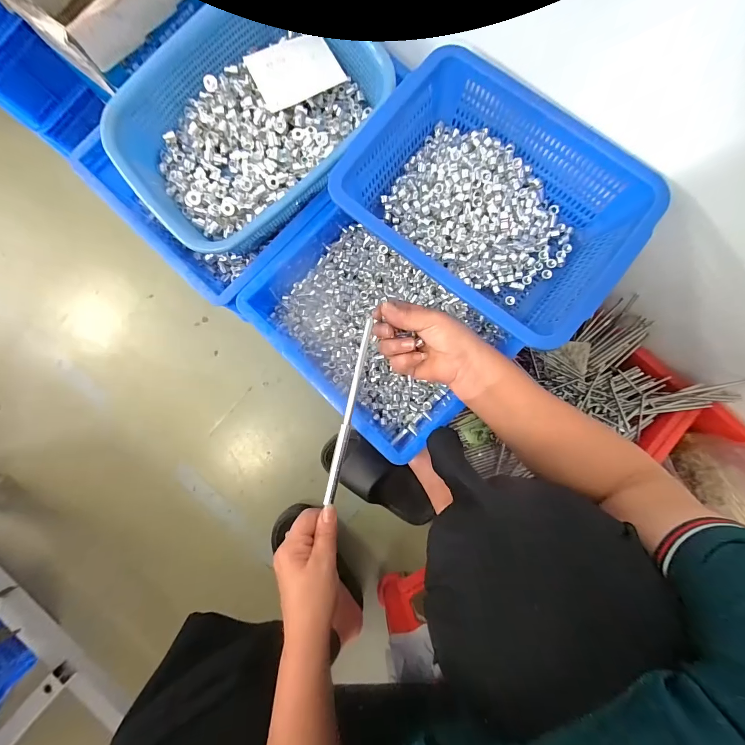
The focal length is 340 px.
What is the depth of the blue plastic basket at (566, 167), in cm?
40.2
